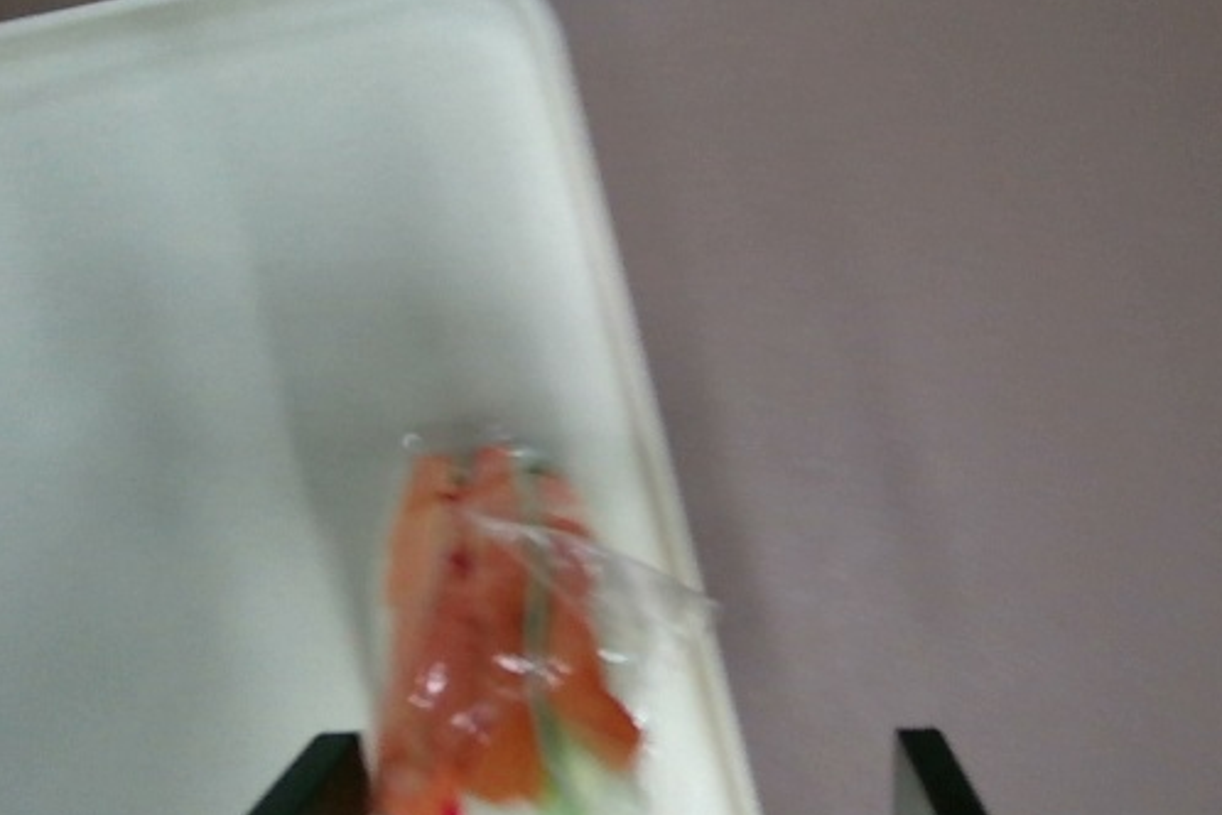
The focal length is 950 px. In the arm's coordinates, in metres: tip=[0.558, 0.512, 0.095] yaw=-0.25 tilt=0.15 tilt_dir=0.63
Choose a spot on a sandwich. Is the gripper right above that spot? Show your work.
Sandwich: pixel (506, 713)
Where the gripper would land: (635, 703)
Error right in the picture ≈ -0.023 m
Error up in the picture ≈ 0.001 m
Picture right, in the arm's axes = (cos(yaw), sin(yaw)) = (cos(-0.25), sin(-0.25)) = (0.969, -0.247)
Picture up, in the arm's axes = (-sin(yaw), cos(yaw)) = (0.247, 0.969)
Move = error right × picture right + error up × picture up = -0.023 × (0.969, -0.247) + 0.001 × (0.247, 0.969) = (-0.022, 0.007) m
Target = tip + move = (0.558, 0.512) + (-0.022, 0.007) = (0.536, 0.519) m
Length of the move = √((-0.022)² + 0.007²) = 0.023 m
Lined up (within 0.02 m)? 0.023 ≥ 0.02, so no
